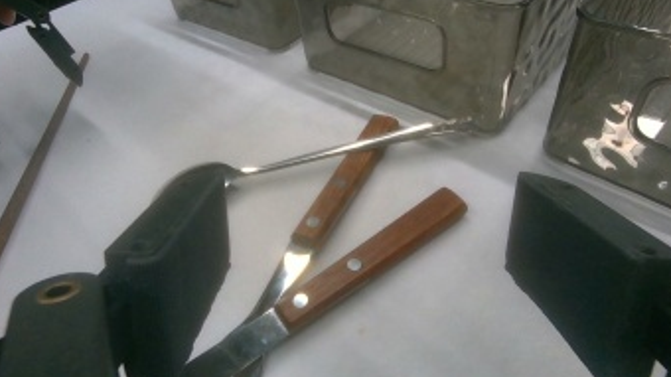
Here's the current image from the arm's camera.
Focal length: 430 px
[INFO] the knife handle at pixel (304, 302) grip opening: 0.013 m.
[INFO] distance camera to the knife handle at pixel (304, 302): 0.170 m.
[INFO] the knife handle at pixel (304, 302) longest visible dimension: 0.096 m.
